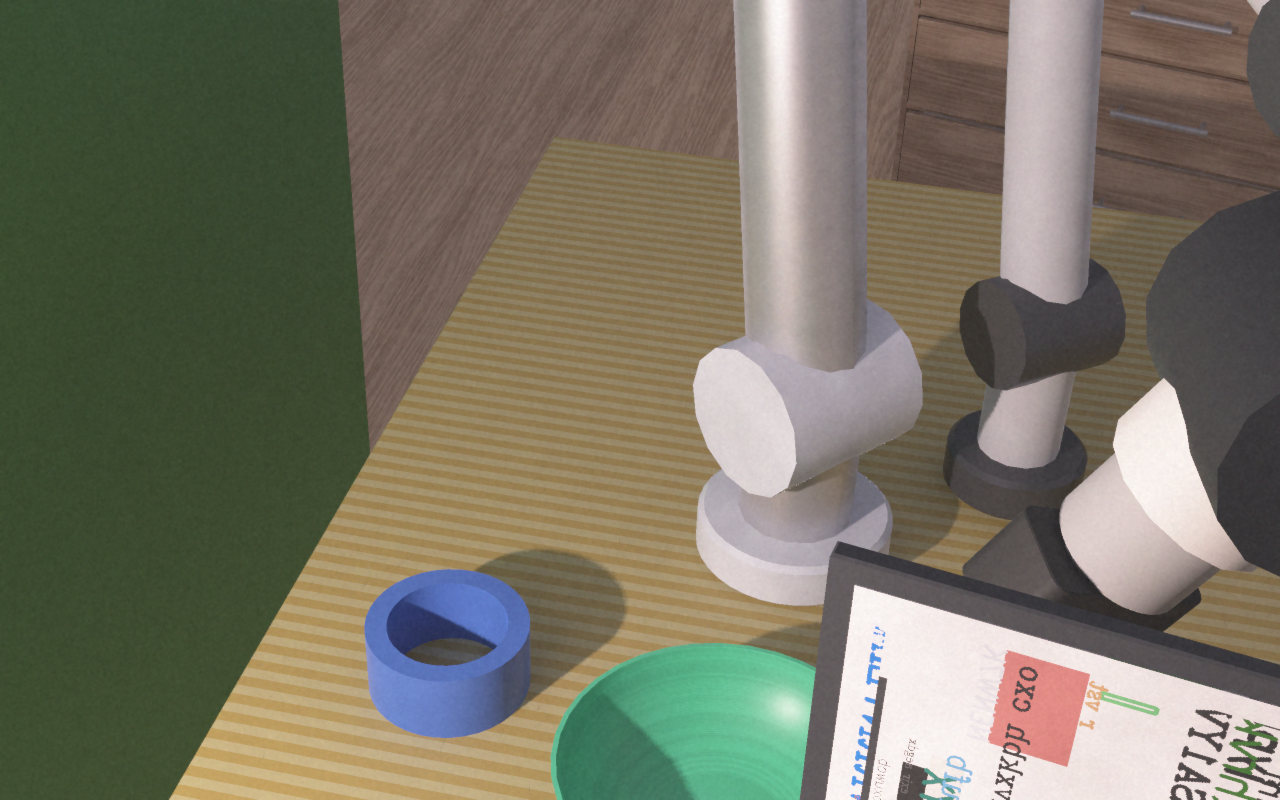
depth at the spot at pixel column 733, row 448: 1.16 m
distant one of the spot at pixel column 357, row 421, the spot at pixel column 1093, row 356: the spot at pixel column 357, row 421
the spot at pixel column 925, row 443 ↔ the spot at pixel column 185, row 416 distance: 0.64 m
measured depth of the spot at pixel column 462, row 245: 2.97 m
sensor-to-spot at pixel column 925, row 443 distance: 1.35 m
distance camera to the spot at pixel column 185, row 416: 1.53 m
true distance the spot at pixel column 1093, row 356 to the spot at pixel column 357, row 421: 1.00 m
